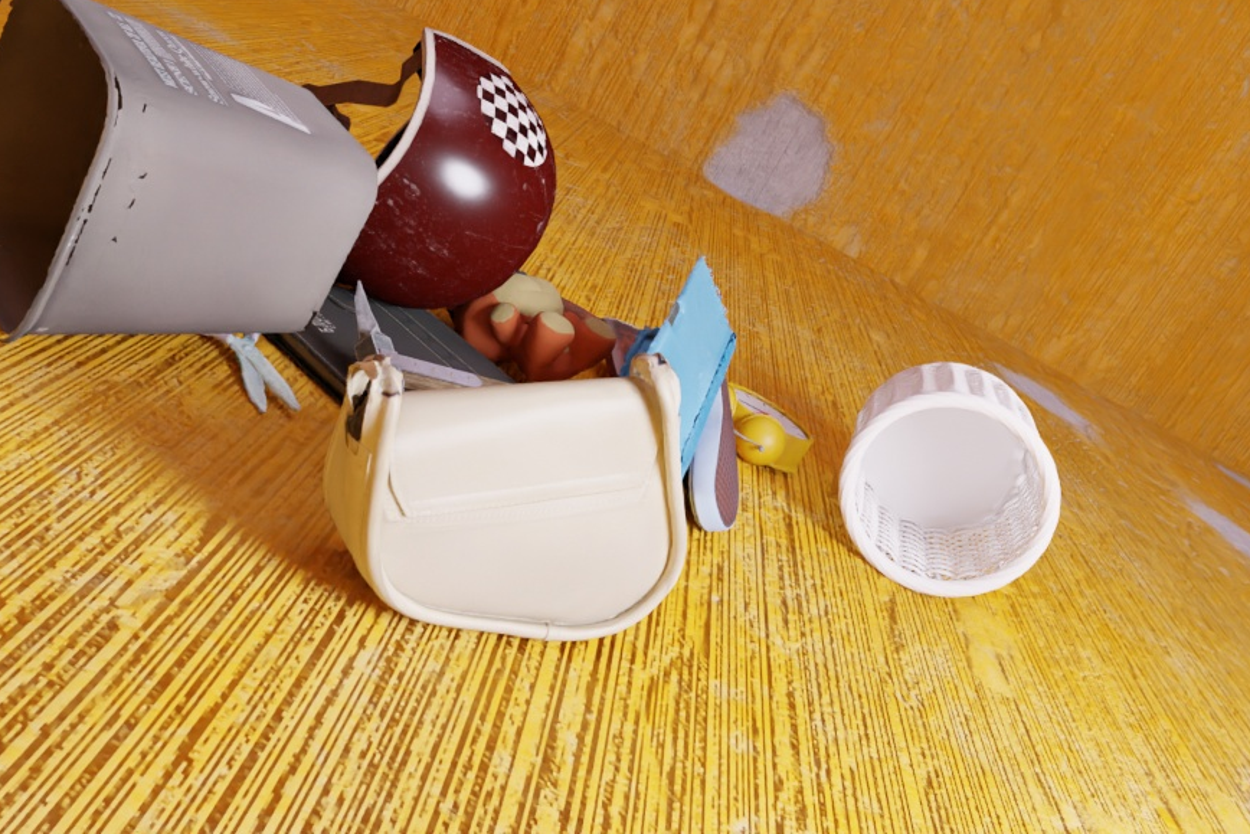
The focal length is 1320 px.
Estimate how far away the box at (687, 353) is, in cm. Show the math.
Edges: (701, 258), (685, 475)
True size ≈ 18.5 cm
Size in the image = √((701 - 685)² + (475 - 258)²) = 218 px
Depth = focal length × true size / size in the image = 1320 × 18.5 / 218 = 112.0 cm
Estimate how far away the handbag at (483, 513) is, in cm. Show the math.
Edges: (325, 497), (685, 497)
True size ≈ 21.6 cm
Size in the image = 685 - 325 = 360 px
Depth = focal length × true size / size in the image = 1320 × 21.6 / 360 = 79.2 cm
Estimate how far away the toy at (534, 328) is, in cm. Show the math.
Edges: (453, 313), (615, 340)
True size ≈ 14.8 cm
Size in the image = √((615 - 453)² + (340 - 313)²) = 164 px
Depth = focal length × true size / size in the image = 1320 × 14.8 / 164 = 119.1 cm
